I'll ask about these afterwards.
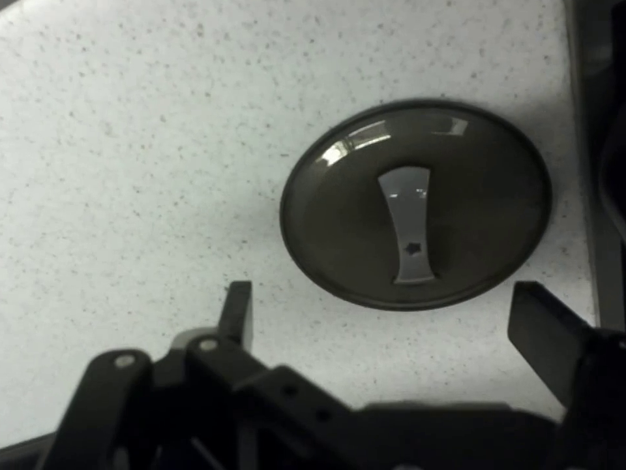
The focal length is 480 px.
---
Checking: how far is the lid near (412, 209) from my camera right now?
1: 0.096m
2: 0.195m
2
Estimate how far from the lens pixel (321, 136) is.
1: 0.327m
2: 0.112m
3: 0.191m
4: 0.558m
3
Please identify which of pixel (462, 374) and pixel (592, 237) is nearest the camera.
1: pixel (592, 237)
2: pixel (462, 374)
1
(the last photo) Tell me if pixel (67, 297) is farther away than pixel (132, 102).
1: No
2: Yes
2
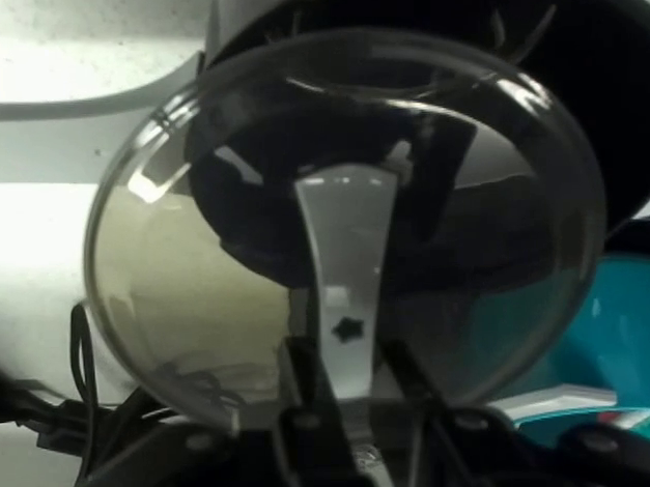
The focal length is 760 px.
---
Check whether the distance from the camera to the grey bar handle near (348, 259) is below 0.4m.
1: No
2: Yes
2
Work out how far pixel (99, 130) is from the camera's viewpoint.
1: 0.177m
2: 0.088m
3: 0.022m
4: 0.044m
1
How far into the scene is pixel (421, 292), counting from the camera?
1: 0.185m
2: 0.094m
1
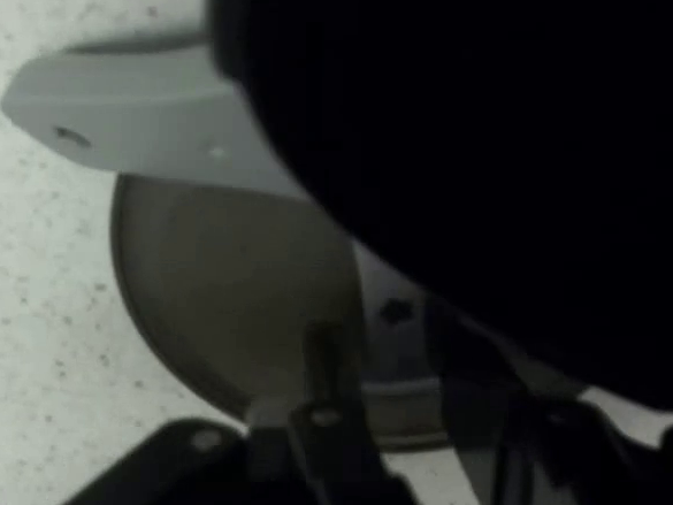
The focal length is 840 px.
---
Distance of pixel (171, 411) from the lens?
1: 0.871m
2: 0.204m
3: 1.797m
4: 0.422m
2
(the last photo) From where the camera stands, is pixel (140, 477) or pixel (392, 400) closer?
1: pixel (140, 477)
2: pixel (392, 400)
1
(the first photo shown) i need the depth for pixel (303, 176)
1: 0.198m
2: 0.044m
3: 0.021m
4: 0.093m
1
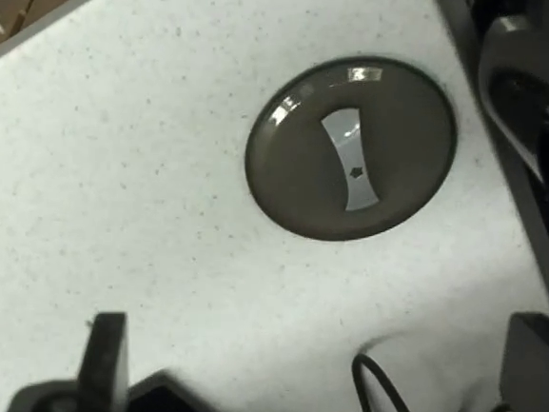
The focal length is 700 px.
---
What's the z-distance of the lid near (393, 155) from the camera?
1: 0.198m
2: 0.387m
2
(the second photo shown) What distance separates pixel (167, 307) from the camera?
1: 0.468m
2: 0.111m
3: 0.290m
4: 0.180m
4
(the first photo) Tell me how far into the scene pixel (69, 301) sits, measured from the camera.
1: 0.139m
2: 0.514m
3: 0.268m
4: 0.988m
3
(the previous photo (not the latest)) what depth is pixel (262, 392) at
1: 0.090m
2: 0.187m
2
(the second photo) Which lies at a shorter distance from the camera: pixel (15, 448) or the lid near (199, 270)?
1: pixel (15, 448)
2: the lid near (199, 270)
2
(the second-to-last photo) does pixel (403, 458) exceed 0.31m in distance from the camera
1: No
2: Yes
1
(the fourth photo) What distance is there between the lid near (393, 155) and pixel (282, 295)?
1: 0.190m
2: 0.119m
2
